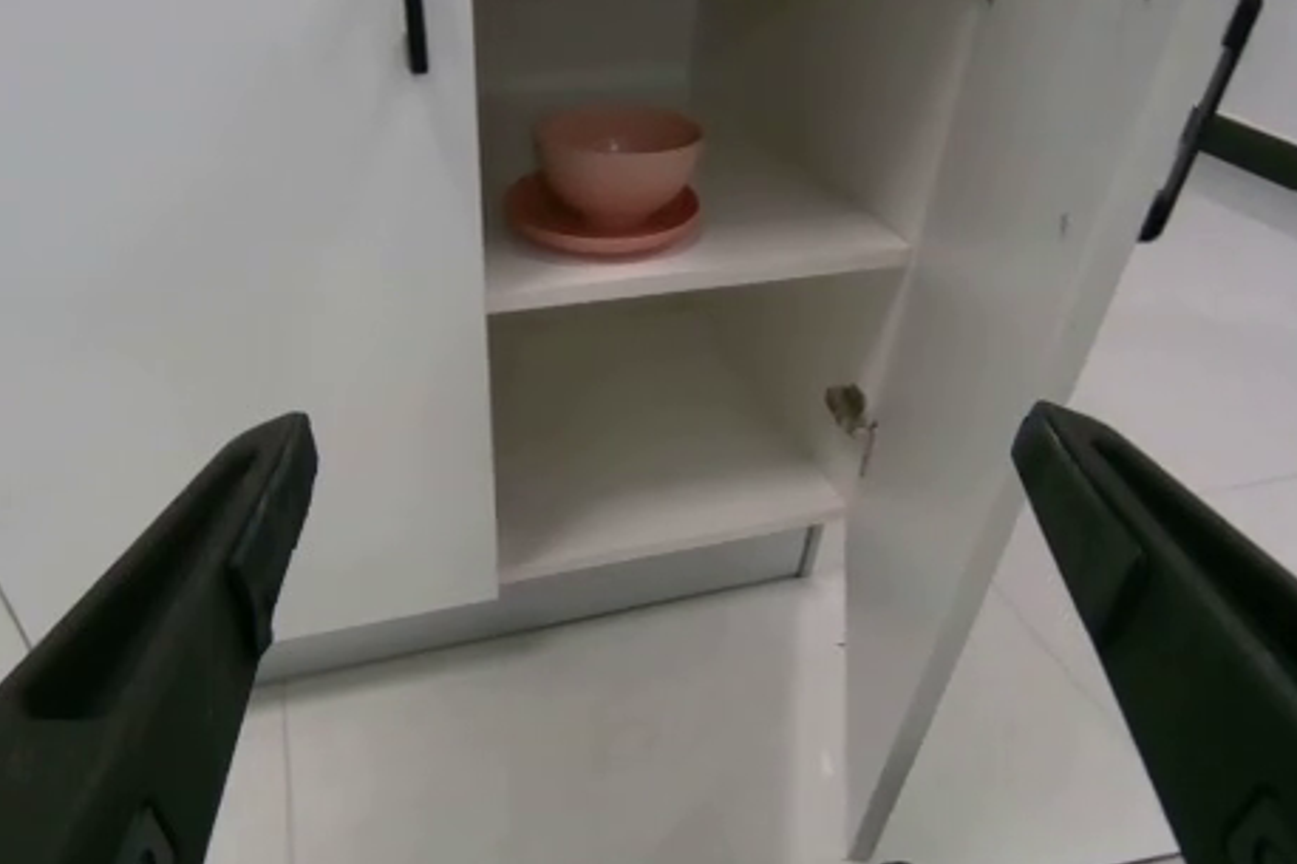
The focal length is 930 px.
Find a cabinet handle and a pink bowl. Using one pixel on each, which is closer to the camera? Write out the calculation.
Cabinet handle: pixel (417, 63), depth ≈ 52.5 cm
Pink bowl: pixel (630, 160), depth ≈ 69.5 cm
Compare the depths: 52.5 < 69.5
Closer to the camera: cabinet handle
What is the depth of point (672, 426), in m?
0.994
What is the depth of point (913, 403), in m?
0.744
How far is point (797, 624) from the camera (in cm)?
95.4
